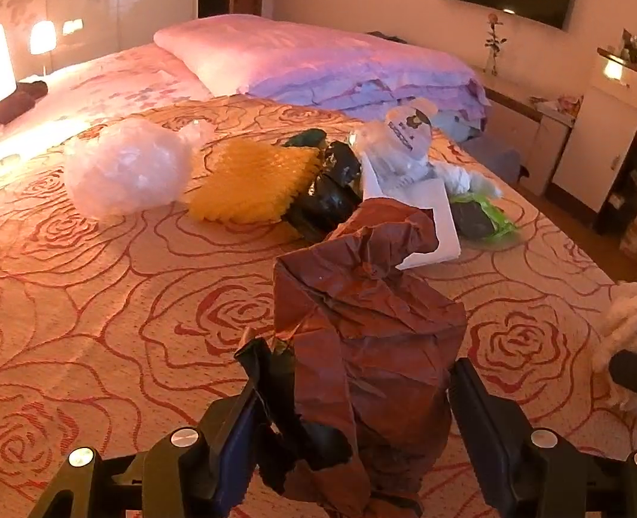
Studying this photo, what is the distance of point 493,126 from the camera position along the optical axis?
5.243 feet

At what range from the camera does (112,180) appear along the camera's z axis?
211 mm

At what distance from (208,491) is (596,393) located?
20.0 cm

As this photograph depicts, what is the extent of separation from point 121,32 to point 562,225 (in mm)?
3780

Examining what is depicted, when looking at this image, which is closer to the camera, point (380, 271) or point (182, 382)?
point (380, 271)

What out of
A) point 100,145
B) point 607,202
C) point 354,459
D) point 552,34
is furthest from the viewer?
point 552,34

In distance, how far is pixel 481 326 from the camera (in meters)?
0.19

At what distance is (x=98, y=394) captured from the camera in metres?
0.14

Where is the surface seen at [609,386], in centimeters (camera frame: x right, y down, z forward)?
(16.7, 7.3, 15.5)

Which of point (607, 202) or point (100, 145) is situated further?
point (607, 202)

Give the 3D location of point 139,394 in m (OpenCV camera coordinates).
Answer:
(-0.083, 0.060, 0.146)

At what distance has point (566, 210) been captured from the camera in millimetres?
1434

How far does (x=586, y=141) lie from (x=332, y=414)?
5.552 feet

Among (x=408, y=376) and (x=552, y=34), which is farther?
(x=552, y=34)

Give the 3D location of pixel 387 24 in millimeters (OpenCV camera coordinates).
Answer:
(481, -1835, 2417)

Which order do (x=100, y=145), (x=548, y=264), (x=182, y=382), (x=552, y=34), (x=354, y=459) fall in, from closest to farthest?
(x=354, y=459), (x=182, y=382), (x=100, y=145), (x=548, y=264), (x=552, y=34)

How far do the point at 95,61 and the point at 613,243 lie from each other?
286.0 centimetres

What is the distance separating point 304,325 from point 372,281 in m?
0.02

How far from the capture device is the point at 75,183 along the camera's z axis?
20.2cm

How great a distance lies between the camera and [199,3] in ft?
9.32

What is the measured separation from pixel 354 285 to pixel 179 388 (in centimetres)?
10.2

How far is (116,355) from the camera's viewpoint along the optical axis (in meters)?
0.16

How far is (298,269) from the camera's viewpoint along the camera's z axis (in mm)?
100
